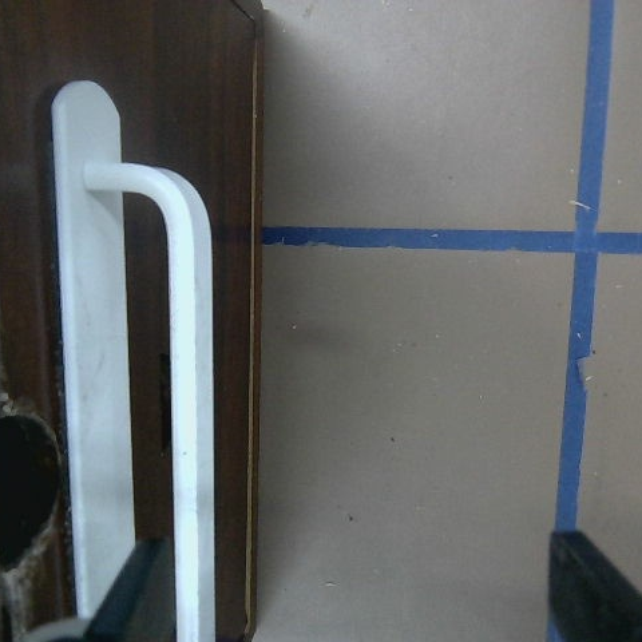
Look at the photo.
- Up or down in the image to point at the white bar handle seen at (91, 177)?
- up
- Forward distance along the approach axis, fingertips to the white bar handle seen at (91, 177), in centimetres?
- 1.4 cm
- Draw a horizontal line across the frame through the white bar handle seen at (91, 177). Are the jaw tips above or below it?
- below
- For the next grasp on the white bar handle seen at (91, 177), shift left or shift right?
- left
